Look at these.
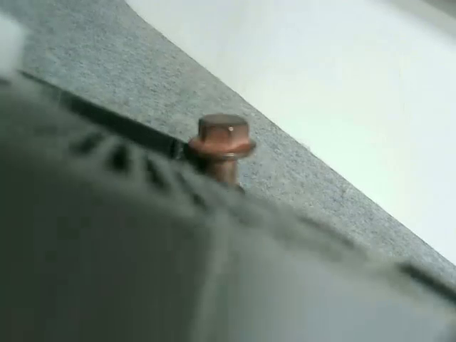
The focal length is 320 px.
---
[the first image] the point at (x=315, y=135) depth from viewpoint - 46 cm
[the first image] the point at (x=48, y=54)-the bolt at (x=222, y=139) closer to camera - The bolt at (x=222, y=139)
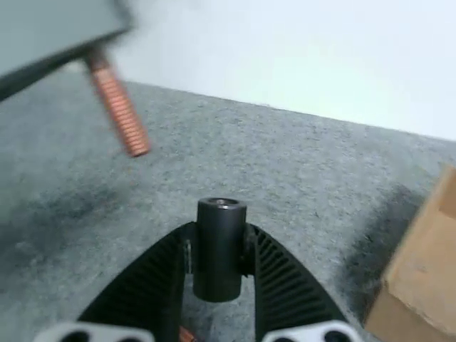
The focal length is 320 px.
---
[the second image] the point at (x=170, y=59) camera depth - 52 cm
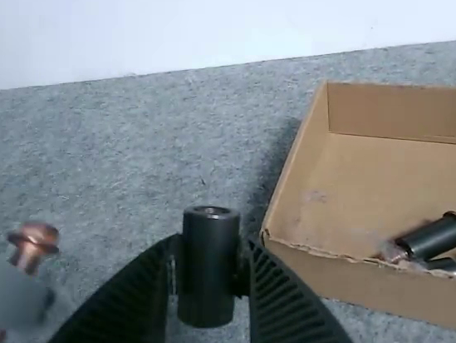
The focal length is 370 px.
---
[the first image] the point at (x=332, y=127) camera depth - 45 cm
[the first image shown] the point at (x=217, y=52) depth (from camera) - 52 cm
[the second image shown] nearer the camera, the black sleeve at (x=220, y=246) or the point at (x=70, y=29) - The point at (x=70, y=29)
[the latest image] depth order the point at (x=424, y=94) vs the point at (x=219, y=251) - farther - The point at (x=424, y=94)
